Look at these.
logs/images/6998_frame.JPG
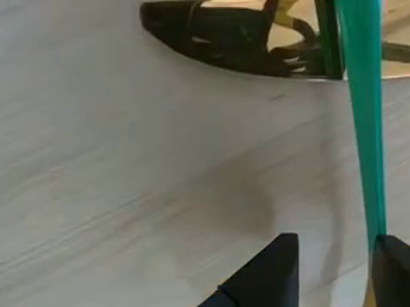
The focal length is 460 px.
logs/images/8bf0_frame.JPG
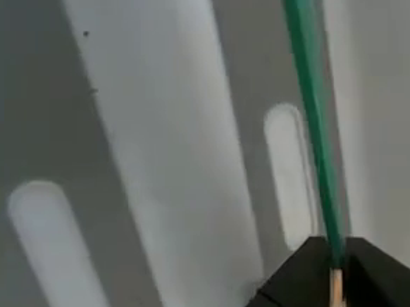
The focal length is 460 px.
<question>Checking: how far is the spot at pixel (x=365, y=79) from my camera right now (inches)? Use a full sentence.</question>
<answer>Relative to the camera, the spot at pixel (x=365, y=79) sits at a depth of 5.1 inches.</answer>
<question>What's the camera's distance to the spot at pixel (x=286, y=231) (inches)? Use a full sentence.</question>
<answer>The camera is separated from the spot at pixel (x=286, y=231) by 5.3 inches.</answer>
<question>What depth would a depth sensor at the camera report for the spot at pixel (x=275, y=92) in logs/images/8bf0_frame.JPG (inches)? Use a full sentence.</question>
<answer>The range from the camera to the spot at pixel (x=275, y=92) in logs/images/8bf0_frame.JPG is 4.8 inches.</answer>
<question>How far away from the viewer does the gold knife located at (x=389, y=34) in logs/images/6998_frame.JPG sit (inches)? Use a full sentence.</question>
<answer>The distance between the lens and the gold knife located at (x=389, y=34) in logs/images/6998_frame.JPG is 3.6 inches.</answer>
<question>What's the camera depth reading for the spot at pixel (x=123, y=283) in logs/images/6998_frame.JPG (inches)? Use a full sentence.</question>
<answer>Seen from the camera, the spot at pixel (x=123, y=283) in logs/images/6998_frame.JPG lies at a depth of 4.2 inches.</answer>
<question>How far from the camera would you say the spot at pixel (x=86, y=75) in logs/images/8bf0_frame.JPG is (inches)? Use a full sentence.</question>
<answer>The scene depth at the spot at pixel (x=86, y=75) in logs/images/8bf0_frame.JPG is 4.2 inches.</answer>
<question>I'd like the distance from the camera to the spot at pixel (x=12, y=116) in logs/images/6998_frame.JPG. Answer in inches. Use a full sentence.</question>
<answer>The range from the camera to the spot at pixel (x=12, y=116) in logs/images/6998_frame.JPG is 3.5 inches.</answer>
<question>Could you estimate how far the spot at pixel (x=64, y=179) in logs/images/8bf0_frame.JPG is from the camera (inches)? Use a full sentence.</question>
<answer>The spot at pixel (x=64, y=179) in logs/images/8bf0_frame.JPG lies at roughly 4.4 inches from the camera.</answer>
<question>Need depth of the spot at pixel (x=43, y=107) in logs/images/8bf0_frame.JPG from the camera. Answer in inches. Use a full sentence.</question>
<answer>The camera is separated from the spot at pixel (x=43, y=107) in logs/images/8bf0_frame.JPG by 4.2 inches.</answer>
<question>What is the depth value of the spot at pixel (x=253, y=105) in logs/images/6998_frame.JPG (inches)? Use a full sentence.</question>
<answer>Seen from the camera, the spot at pixel (x=253, y=105) in logs/images/6998_frame.JPG lies at a depth of 3.8 inches.</answer>
